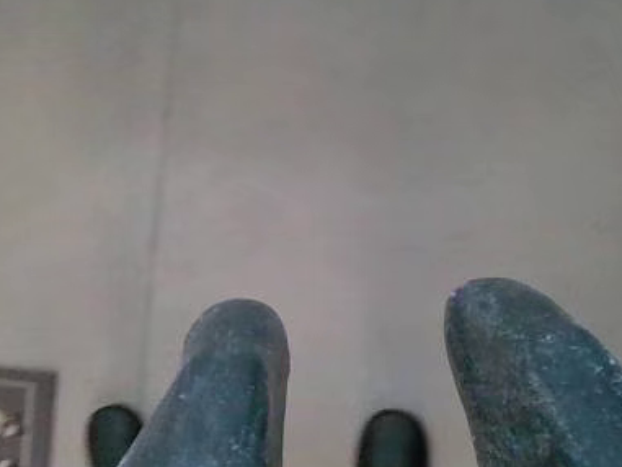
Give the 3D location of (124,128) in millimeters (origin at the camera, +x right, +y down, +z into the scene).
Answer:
(-201, -113, 718)

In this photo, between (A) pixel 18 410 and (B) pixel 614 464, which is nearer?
(B) pixel 614 464

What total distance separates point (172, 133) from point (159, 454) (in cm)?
67.3

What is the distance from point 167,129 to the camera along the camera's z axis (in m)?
0.709

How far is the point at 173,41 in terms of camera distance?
28.29 inches

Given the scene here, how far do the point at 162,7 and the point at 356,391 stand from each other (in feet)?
1.489

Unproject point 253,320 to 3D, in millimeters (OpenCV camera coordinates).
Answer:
(-7, 11, 84)

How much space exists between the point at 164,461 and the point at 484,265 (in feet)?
2.004

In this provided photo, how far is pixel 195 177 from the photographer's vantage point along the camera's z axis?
69.8cm

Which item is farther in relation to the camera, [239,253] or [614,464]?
[239,253]

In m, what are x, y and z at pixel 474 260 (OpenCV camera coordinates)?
(0.157, 0.026, 0.644)

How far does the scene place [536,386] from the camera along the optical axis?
0.068 metres

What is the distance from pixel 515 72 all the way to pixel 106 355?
1.655ft

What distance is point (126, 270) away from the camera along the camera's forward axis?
0.698 meters

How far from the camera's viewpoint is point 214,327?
0.081 metres

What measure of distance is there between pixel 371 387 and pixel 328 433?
62 millimetres

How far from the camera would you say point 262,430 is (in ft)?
0.213

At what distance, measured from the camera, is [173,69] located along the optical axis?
28.14 inches

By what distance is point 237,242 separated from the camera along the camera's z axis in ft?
2.238
